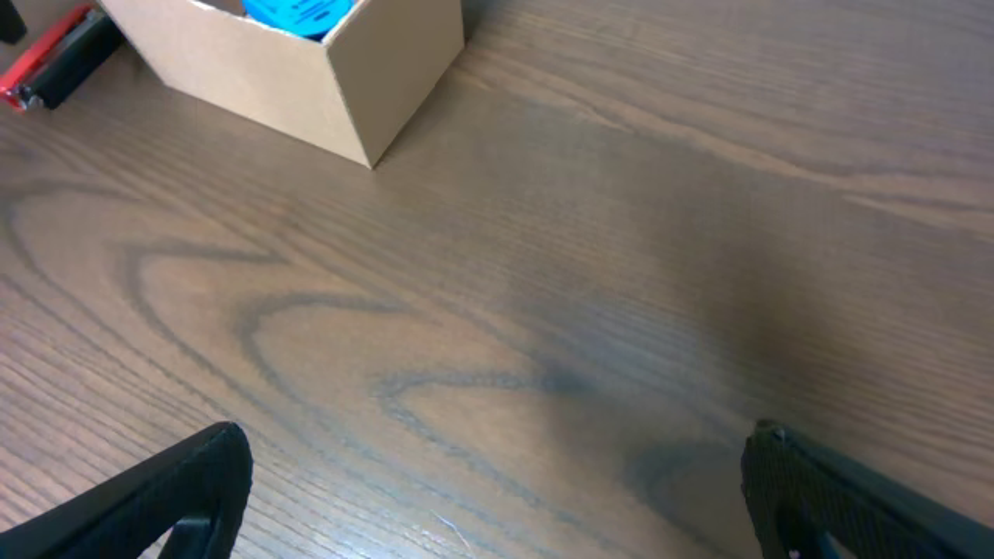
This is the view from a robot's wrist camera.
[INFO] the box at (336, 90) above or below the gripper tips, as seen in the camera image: above
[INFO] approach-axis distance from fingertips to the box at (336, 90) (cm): 22.2
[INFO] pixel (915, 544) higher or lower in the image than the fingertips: lower
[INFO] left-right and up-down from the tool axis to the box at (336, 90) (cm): 8.8 to the left, 5.0 up
